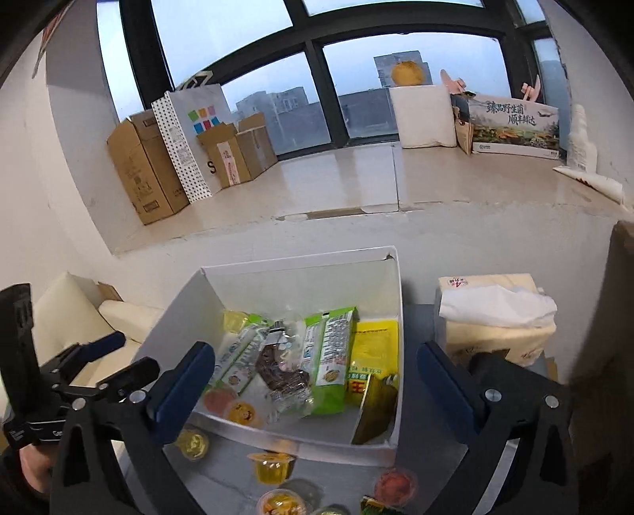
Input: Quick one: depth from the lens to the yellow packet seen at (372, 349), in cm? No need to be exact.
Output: It's 28 cm away.
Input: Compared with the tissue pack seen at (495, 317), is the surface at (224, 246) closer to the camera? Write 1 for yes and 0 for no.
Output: 0
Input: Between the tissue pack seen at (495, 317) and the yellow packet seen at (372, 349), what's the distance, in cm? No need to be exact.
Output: That's roughly 15 cm.
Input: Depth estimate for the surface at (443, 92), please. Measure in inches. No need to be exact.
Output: It's roughly 16 in from the lens.
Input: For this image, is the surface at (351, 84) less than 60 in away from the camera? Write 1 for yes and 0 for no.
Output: 1
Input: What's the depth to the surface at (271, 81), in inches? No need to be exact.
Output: The surface at (271, 81) sits about 27 in away.
